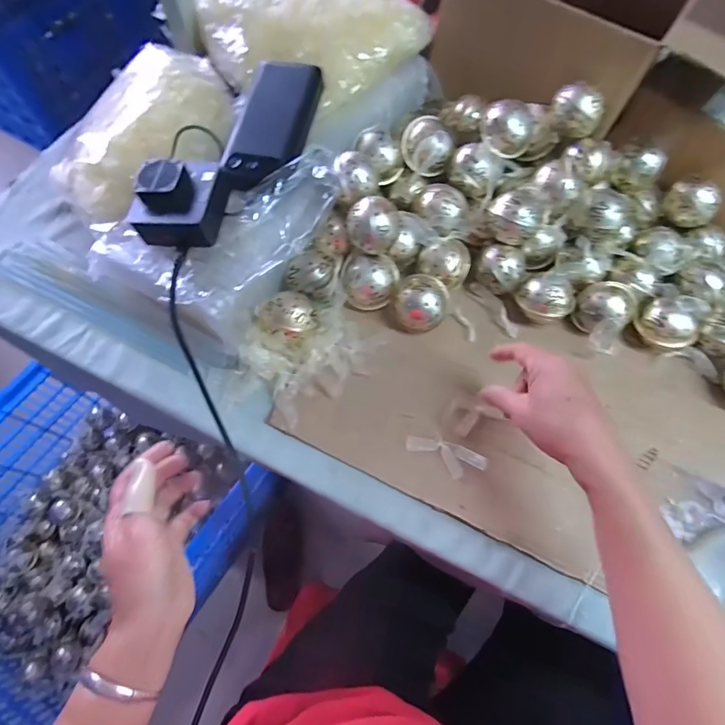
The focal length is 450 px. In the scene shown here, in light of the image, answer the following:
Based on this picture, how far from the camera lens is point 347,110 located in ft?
1.74

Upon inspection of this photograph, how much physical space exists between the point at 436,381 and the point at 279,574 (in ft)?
2.71

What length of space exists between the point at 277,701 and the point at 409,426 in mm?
284

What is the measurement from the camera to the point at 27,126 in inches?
59.08

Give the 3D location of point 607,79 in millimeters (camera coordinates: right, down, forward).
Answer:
(254, -293, 462)

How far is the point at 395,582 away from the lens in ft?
1.84

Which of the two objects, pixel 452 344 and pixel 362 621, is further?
pixel 362 621

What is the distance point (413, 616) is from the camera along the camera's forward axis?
1.783 feet

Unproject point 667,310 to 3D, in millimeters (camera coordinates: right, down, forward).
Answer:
(319, -55, 467)

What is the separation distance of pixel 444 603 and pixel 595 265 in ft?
1.43

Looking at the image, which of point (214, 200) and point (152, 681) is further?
point (214, 200)

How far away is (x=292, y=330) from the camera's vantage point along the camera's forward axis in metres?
0.44

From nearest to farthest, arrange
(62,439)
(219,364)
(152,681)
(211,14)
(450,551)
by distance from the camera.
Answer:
(152,681), (450,551), (219,364), (211,14), (62,439)

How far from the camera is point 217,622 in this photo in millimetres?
1043

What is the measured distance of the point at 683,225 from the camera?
500mm

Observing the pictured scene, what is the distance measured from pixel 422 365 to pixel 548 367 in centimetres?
14.5

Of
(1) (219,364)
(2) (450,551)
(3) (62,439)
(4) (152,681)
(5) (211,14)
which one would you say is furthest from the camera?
(3) (62,439)

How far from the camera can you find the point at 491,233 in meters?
0.50

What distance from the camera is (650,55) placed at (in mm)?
440

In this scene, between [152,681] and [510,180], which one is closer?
[152,681]

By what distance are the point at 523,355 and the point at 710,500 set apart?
25.3 cm

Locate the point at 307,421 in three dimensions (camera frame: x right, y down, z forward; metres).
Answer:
(-0.054, 0.058, 0.441)

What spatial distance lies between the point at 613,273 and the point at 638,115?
0.18 meters
